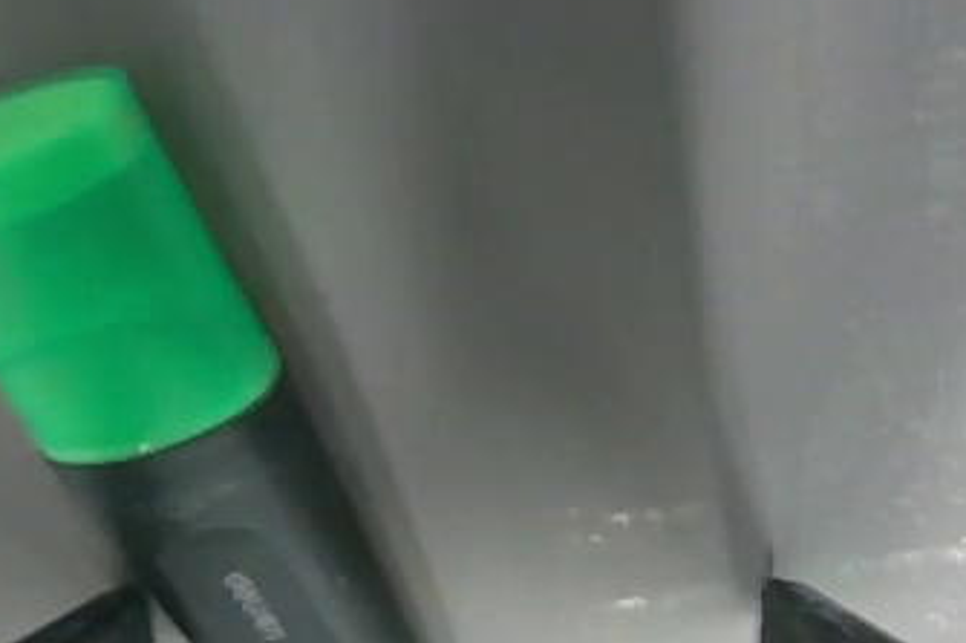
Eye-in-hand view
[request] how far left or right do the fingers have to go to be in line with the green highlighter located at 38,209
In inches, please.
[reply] 1.4 in to the left.
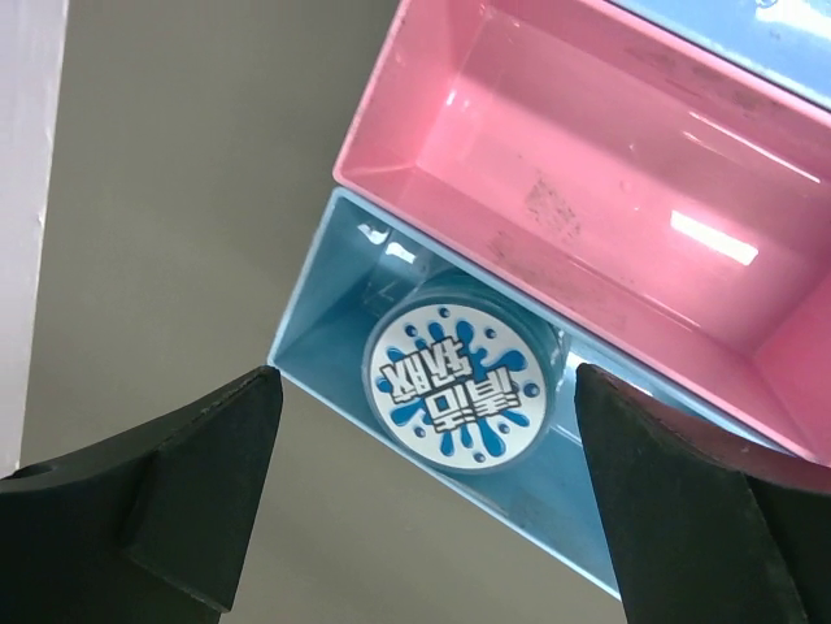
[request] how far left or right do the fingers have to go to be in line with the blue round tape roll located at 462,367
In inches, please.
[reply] 0.5 in to the right.
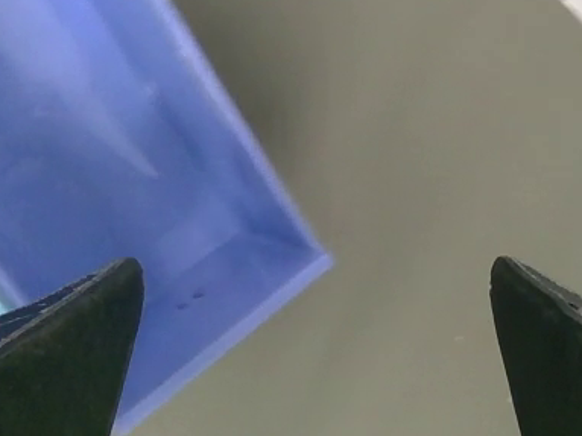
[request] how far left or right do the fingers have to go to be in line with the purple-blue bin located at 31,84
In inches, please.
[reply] 3.9 in to the left.
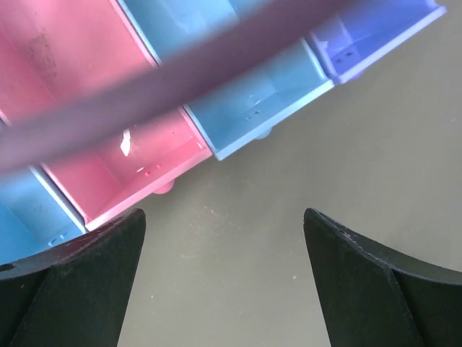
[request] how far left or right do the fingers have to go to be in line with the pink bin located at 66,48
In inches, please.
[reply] 4.2 in to the left.
